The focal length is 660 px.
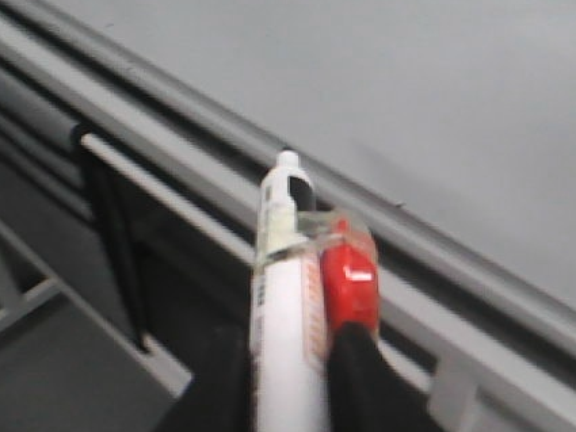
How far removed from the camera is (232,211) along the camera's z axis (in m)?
0.378

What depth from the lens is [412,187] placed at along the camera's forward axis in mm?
264

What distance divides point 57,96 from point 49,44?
52 millimetres

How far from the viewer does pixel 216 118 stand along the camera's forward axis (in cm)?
34.0

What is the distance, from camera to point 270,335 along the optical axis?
11.3cm

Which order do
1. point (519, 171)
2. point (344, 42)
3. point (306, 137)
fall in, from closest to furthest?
point (519, 171), point (344, 42), point (306, 137)

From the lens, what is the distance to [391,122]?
253 mm

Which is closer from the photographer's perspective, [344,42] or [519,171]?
[519,171]

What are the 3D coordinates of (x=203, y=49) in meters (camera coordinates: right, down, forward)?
(-0.040, -0.080, 0.318)

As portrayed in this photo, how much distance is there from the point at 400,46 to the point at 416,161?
4.7 centimetres

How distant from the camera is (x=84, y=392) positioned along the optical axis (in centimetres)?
119.9

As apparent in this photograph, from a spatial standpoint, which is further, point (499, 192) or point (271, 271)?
point (499, 192)

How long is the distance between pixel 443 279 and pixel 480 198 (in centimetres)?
5.7

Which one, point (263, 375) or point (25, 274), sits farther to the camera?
point (25, 274)

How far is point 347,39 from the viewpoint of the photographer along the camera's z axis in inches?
9.71

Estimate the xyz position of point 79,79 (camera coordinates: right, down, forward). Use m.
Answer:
(-0.141, -0.093, 0.450)

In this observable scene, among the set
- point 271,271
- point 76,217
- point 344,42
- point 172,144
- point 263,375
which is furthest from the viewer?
point 76,217

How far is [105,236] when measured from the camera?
22.55 inches

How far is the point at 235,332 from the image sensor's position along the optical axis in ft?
0.360

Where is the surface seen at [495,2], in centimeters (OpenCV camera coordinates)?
(6.2, -6.4, 19.6)

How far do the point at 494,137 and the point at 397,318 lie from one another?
11.8 centimetres

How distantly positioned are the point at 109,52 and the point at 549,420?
299 mm

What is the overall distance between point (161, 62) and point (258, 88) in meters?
0.078
